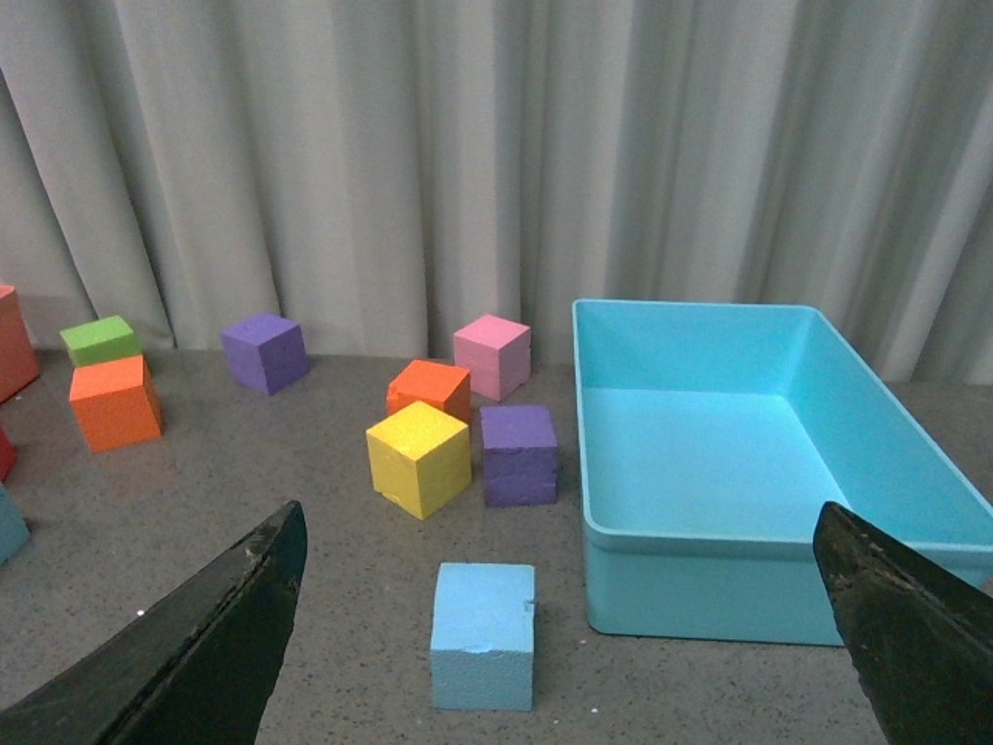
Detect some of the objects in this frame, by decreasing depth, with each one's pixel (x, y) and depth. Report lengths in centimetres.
orange cube: [19, 365]; 66.4 cm
green cube: [110, 339]; 65.4 cm
purple cube: [266, 353]; 64.2 cm
gray curtain: [376, 177]; 62.6 cm
pink cube: [495, 351]; 62.5 cm
light blue bin: [714, 440]; 57.9 cm
orange cube: [115, 404]; 56.0 cm
orange cube: [444, 387]; 54.8 cm
purple cube: [520, 449]; 47.3 cm
light blue cube: [13, 528]; 46.3 cm
yellow cube: [419, 457]; 46.3 cm
light blue cube: [481, 655]; 33.3 cm

